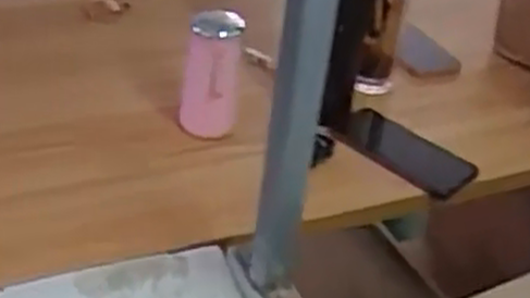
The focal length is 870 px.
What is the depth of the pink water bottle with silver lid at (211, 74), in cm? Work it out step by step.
Endpoints: (217, 9), (204, 138)
True size: about 14.7 cm
Size in pixels = sqrt((217 - 204)^2 + (138 - 9)^2) = 130 px
Distance = focal length * true size / size in pixels = 870 * 14.7 / 130 = 98.4 cm
